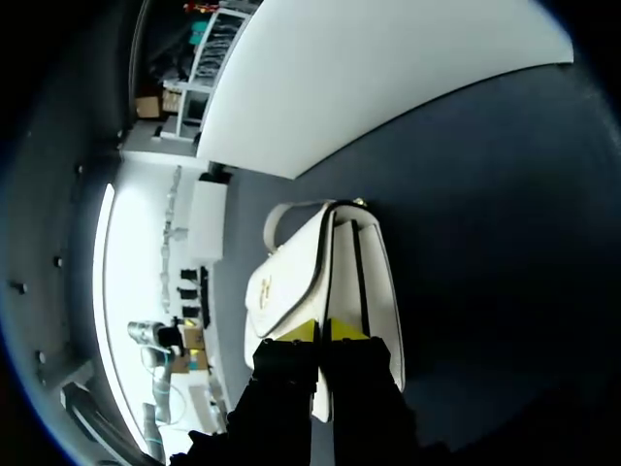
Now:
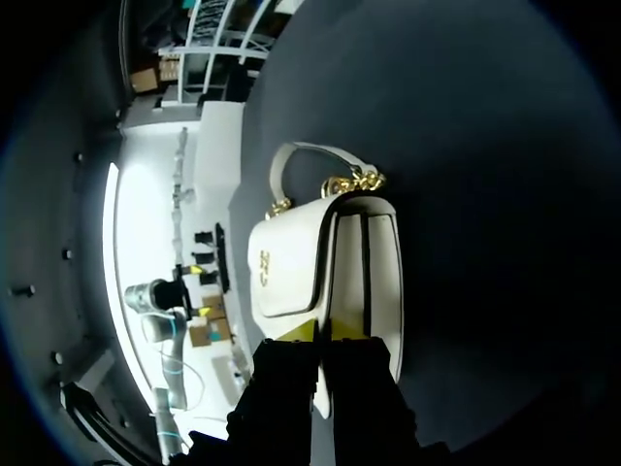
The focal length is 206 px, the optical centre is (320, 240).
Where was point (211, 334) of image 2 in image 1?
[189, 363]
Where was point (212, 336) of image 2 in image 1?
[190, 365]
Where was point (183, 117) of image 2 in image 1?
[180, 152]
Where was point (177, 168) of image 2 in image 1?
[169, 205]
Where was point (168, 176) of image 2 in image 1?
[160, 209]
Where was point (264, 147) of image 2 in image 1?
[237, 250]
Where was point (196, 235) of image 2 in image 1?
[182, 271]
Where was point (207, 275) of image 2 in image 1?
[189, 309]
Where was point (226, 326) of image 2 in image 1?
[204, 357]
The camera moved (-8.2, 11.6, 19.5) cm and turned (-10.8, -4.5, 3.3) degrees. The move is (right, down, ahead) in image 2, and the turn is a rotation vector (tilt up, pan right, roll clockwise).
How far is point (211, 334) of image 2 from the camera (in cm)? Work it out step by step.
In image 1: (189, 363)
Lens distortion: too large to triangulate
Depth by eye: about 222.4 cm
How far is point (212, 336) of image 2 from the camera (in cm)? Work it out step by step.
In image 1: (190, 365)
Lens distortion: too large to triangulate
Depth by eye: about 222.6 cm
